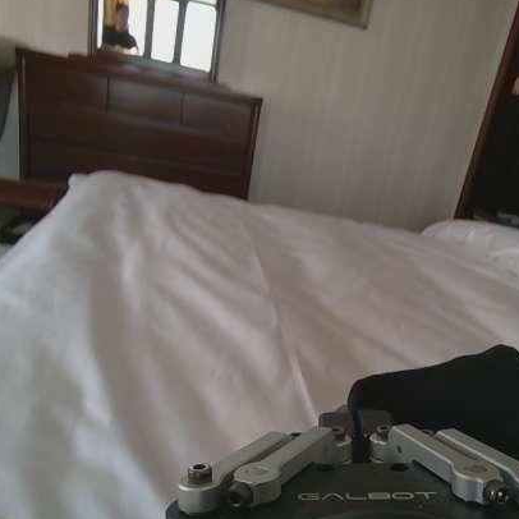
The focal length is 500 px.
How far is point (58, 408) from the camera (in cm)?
42.5
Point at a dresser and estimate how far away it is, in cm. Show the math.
Pixel: (96, 113)
Endpoints: (19, 114), (254, 139)
Span in pixels = √((254 - 19)² + (139 - 114)²) = 236 px
Physical span ≈ 115.0 cm
Depth = focal length × physical span / span in pixels = 500 × 115.0 / 236 = 243.6 cm
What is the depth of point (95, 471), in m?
0.372
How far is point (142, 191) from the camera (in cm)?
119.3
